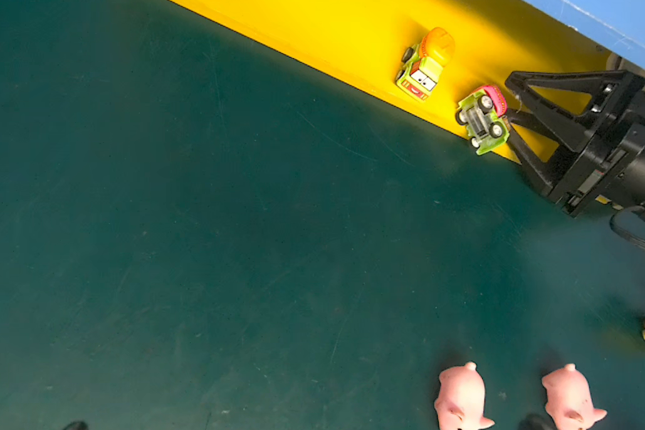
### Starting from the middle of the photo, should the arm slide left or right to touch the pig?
Right.

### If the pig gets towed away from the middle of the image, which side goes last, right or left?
Left.

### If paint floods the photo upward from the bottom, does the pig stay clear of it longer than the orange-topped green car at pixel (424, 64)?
No.

